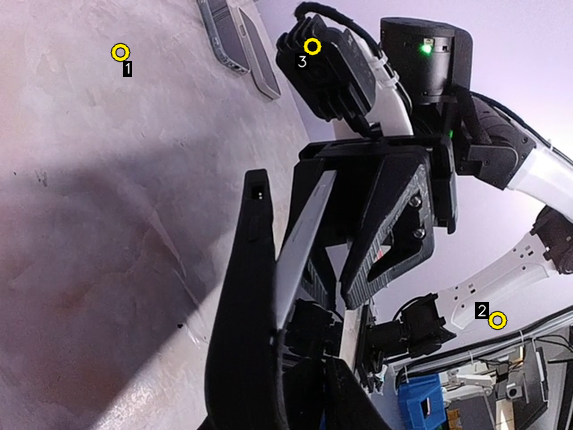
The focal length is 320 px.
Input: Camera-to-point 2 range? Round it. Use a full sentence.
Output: From where the picture was taken, point 2 is about 64 centimeters away.
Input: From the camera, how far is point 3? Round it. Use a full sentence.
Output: From where the picture was taken, point 3 is about 13 centimeters away.
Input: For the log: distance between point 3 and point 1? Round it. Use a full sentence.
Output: In the real scene, point 3 and point 1 are separated by 12 centimeters, point to point.
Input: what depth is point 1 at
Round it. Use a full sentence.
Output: The distance from the camera to point 1 is 16 centimeters.
